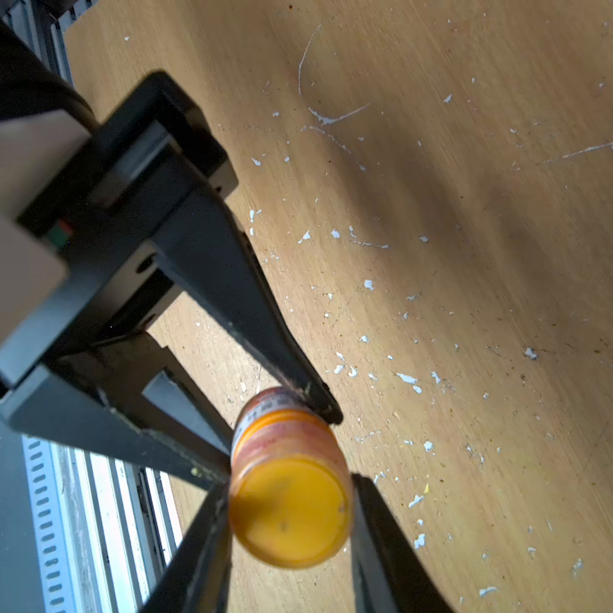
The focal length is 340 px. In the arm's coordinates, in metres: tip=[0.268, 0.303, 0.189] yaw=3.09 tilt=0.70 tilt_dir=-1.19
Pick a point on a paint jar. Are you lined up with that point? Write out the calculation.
Paint jar: pixel (292, 499)
Going straight down, the gripper lands at: (282, 499)
Error right in the picture ≈ 0.008 m
Error up in the picture ≈ 0.005 m
Picture right, in the arm's axes = (cos(yaw), sin(yaw)) = (cos(3.09), sin(3.09)) = (-0.999, 0.052)
Picture up, in the arm's axes = (-sin(yaw), cos(yaw)) = (-0.052, -0.999)
Move = error right × picture right + error up × picture up = 0.008 × (-0.999, 0.052) + 0.005 × (-0.052, -0.999) = (-0.008, -0.005) m
Goal = tip + move = (0.268, 0.303) + (-0.008, -0.005) = (0.260, 0.298) m
Length of the move = √((-0.008)² + (-0.005)²) = 0.009 m
Lined up (within 0.02 m)? 0.009 < 0.02, so yes
